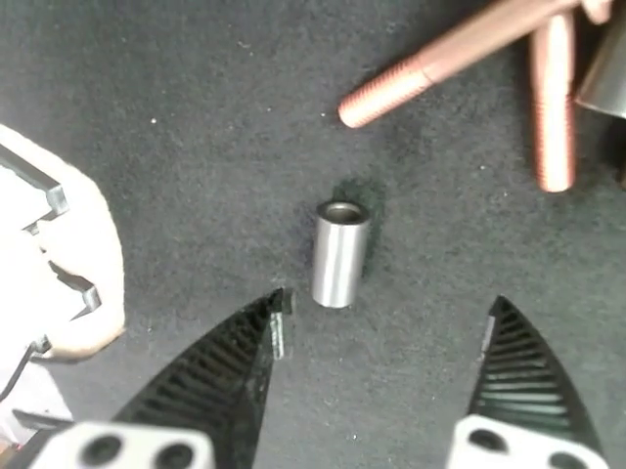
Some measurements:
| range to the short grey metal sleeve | 14.3 cm. |
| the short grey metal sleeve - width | 1.8 cm. |
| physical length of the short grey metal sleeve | 3.8 cm. |
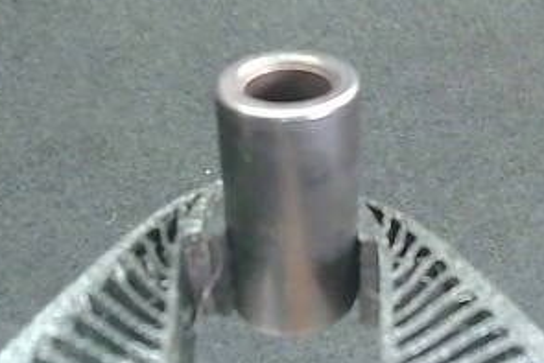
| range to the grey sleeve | 11.2 cm. |
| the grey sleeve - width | 1.9 cm. |
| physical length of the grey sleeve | 4.2 cm. |
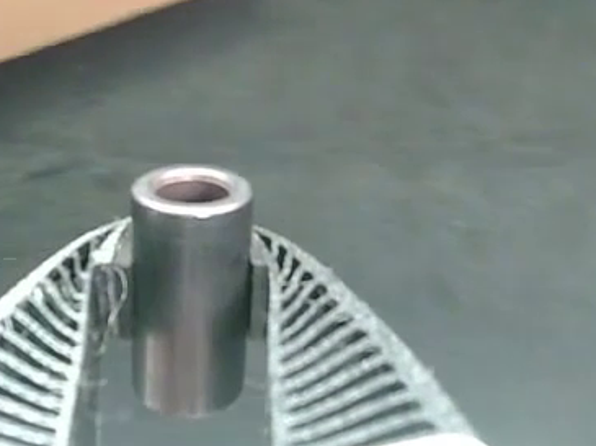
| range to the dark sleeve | 11.8 cm. |
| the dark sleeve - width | 2.0 cm. |
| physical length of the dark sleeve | 4.2 cm. |
